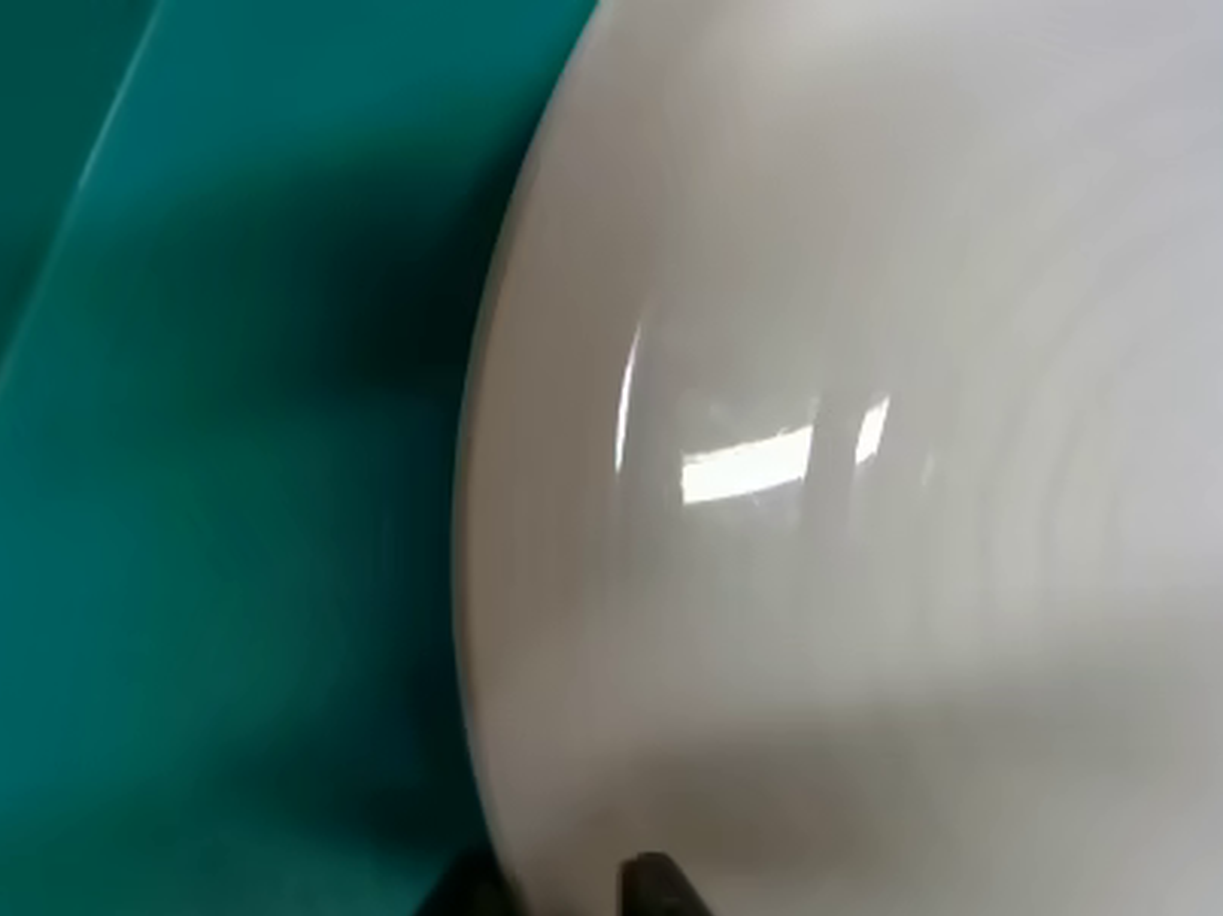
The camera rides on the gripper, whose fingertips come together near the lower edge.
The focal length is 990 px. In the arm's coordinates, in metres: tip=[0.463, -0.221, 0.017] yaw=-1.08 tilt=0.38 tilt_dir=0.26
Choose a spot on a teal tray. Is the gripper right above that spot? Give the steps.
Teal tray: at (34, 799)
Going straight down, the gripper lands at: (556, 896)
Offset right in the picture ≈ -0.055 m
Offset up in the picture ≈ 0.005 m
Picture right, in the arm's axes = (cos(yaw), sin(yaw)) = (cos(-1.08), sin(-1.08)) = (0.471, -0.882)
Picture up, in the arm's axes = (-sin(yaw), cos(yaw)) = (0.882, 0.471)
Move = offset right * picture right + offset up * picture up = -0.055 * (0.471, -0.882) + 0.005 * (0.882, 0.471) = (-0.021, 0.051) m
Target = tip + move = (0.463, -0.221) + (-0.021, 0.051) = (0.442, -0.170) m
Length of the move = sqrt((-0.021)^2 + 0.051^2) = 0.055 m
Lined up (within 0.02 m)? 0.055 >= 0.02, so no
